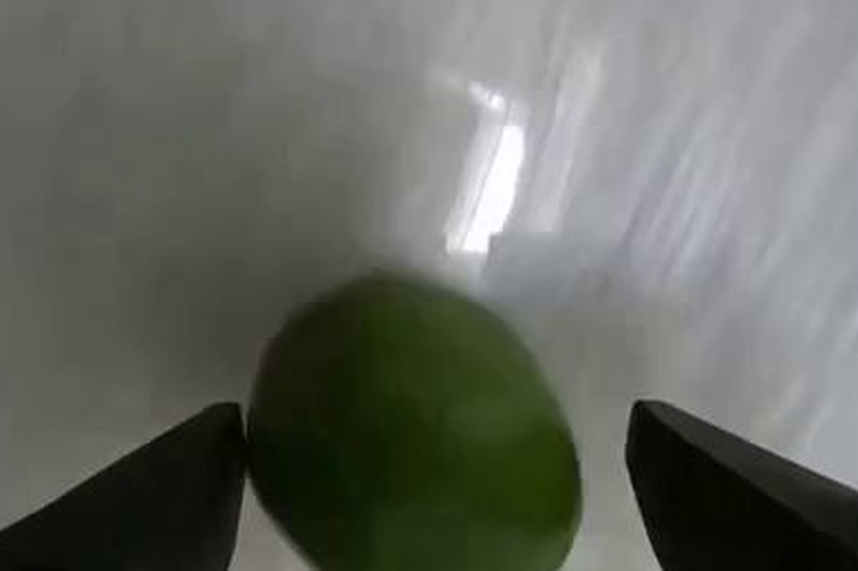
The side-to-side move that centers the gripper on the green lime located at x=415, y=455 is 0.4 centimeters to the left.
